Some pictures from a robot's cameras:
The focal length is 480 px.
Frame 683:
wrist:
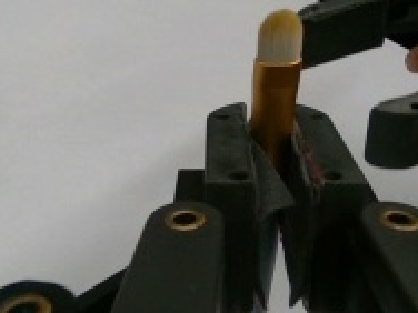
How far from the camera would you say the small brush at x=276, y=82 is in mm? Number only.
94

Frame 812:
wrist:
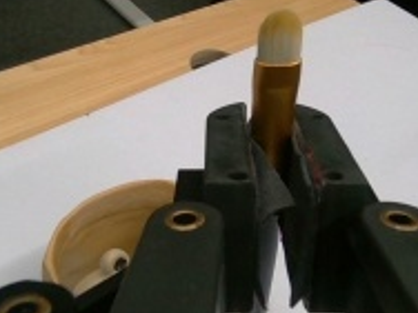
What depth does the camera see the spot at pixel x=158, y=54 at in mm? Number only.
450

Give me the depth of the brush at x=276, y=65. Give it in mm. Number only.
93

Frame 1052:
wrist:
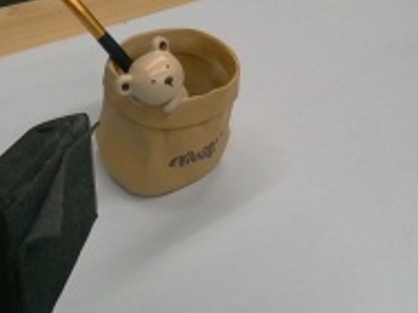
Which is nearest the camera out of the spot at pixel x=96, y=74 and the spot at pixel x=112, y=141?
spot at pixel x=112, y=141

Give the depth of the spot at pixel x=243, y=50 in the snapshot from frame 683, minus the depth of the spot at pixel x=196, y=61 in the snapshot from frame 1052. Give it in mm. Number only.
87

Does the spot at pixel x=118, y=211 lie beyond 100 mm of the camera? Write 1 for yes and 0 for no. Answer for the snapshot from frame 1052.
1

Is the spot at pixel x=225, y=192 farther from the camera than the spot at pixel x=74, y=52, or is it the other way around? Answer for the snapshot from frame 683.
spot at pixel x=74, y=52

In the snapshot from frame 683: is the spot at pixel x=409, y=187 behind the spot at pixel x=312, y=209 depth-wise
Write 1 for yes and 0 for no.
1

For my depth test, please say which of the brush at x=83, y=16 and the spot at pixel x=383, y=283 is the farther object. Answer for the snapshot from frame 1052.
spot at pixel x=383, y=283

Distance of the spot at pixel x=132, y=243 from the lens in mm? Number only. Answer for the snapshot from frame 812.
246

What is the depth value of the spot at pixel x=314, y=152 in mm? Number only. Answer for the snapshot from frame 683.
88

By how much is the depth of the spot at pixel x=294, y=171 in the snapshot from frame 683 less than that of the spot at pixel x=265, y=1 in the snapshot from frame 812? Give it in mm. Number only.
450

